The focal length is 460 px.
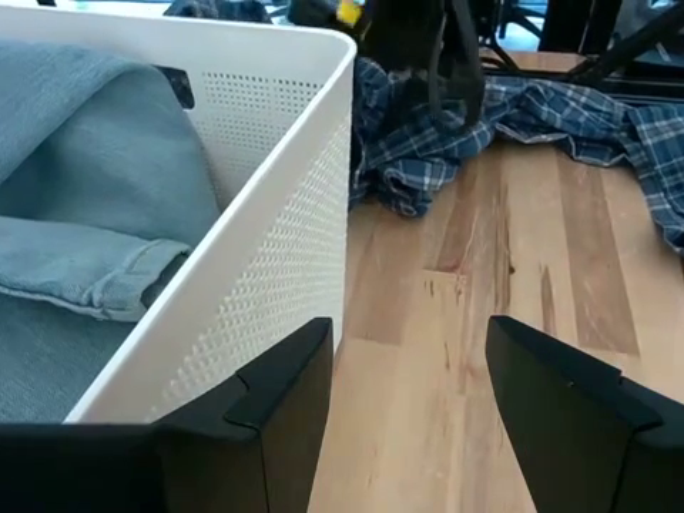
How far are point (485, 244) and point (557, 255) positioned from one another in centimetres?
6.9

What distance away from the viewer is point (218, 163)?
302 mm

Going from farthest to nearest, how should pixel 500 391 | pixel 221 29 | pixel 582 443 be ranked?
pixel 221 29 → pixel 500 391 → pixel 582 443

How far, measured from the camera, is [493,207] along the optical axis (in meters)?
0.488

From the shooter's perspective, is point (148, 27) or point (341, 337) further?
point (341, 337)

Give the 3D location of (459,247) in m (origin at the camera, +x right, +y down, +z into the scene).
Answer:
(0.116, -0.009, 0.451)

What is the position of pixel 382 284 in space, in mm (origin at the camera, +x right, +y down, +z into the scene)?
(38, 26, 425)

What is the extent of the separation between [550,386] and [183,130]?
10.79 inches

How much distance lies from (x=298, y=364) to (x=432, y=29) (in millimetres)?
357

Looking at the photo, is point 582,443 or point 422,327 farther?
point 422,327

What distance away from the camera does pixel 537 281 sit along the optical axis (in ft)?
1.359

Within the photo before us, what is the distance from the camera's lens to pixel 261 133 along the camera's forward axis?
27.7cm

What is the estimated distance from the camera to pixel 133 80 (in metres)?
0.275

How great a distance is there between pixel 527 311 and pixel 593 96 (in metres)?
0.294

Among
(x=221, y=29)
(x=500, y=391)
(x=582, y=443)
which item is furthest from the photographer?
(x=221, y=29)

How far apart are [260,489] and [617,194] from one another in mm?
537

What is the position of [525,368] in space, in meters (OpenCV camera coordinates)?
(0.033, 0.020, 0.081)

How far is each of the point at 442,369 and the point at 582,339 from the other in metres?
0.119

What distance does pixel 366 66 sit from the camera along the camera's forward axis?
0.419 m

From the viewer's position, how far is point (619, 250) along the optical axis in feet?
1.416

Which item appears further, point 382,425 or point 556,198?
point 556,198

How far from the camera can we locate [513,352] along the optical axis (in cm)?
8.5

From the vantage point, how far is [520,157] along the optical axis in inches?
21.45
